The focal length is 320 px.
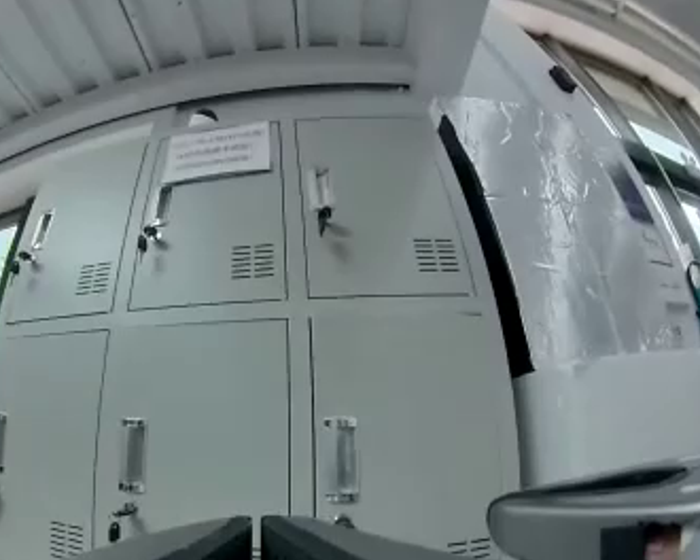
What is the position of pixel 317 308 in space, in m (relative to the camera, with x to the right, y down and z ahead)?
(-0.045, 0.040, 0.457)

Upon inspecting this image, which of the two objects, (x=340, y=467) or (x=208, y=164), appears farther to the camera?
(x=208, y=164)

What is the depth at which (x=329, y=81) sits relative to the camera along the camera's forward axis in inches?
57.07

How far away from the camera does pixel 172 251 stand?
1.566 ft

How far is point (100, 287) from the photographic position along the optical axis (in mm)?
430

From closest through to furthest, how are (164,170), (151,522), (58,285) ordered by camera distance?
(151,522)
(58,285)
(164,170)

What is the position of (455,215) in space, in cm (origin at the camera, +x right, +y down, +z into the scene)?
(18.0, -11.2, 57.8)

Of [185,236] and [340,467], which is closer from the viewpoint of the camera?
[340,467]

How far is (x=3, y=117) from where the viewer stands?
111.5 centimetres

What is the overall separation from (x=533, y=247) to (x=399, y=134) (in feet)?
1.075

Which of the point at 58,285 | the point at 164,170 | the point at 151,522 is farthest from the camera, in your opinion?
the point at 164,170

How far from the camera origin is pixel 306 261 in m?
0.494

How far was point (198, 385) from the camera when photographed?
1.245 feet

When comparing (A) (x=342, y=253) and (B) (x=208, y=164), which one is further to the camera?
(B) (x=208, y=164)

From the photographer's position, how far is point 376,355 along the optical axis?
1.426 ft

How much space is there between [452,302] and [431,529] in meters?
0.314

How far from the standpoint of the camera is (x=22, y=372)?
13.25 inches

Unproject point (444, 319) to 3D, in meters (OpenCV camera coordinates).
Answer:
(0.137, 0.053, 0.477)

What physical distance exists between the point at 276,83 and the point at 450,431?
1.549 meters

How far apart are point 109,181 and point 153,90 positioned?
1047mm

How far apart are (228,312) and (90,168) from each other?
1.670 ft

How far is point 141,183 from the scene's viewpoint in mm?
545

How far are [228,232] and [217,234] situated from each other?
0.059ft
